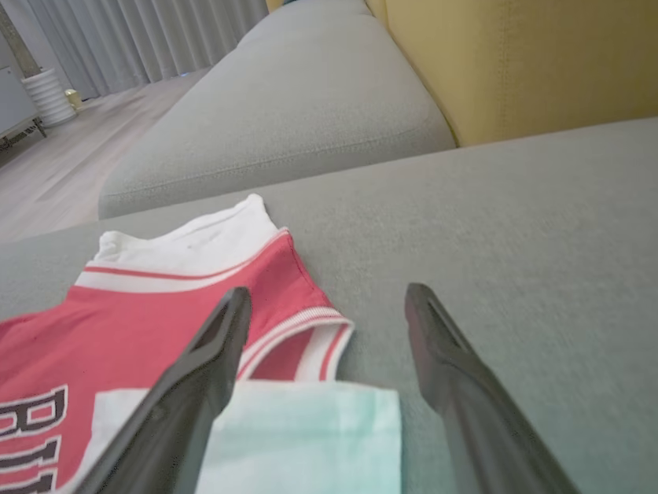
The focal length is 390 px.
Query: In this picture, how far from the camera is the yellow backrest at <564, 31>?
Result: 394 millimeters
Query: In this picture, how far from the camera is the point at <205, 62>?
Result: 3475 millimeters
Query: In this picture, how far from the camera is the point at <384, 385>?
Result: 167 millimeters
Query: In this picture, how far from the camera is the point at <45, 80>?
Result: 2868 millimeters
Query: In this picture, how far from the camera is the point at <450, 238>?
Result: 238 millimeters
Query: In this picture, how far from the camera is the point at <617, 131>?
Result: 334 millimeters
